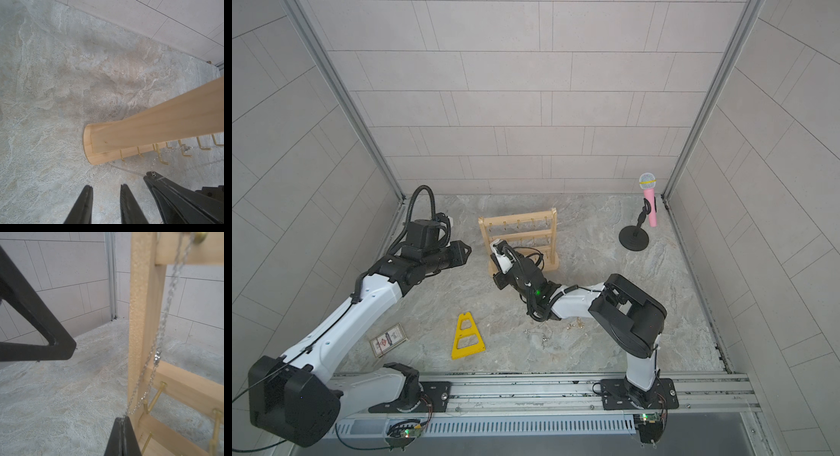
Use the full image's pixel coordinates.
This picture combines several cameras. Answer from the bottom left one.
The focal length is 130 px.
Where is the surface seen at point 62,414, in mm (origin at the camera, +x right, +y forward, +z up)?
(-107, 278, -144)

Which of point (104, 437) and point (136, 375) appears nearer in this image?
point (136, 375)

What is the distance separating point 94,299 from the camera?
0.64 meters

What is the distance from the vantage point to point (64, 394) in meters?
0.32

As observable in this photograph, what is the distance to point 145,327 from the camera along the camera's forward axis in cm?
8.5

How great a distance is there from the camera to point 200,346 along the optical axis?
1.429ft

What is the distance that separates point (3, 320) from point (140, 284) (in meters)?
0.54

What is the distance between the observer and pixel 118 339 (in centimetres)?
50.6

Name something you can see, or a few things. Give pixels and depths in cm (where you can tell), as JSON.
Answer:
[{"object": "necklace", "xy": [171, 295]}, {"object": "stand", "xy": [141, 309], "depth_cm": 8.0}]

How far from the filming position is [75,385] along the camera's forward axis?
13.32 inches

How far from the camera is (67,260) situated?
20.27 inches

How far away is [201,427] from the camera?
22.4 cm

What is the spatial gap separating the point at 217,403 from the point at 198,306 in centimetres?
41.9

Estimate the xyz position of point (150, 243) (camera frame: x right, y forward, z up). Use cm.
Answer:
(2.0, 6.4, 4.7)

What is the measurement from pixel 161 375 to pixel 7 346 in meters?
0.11

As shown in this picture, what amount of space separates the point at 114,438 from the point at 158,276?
0.306ft

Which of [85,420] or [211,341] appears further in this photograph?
[211,341]

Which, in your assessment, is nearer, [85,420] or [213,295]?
[85,420]
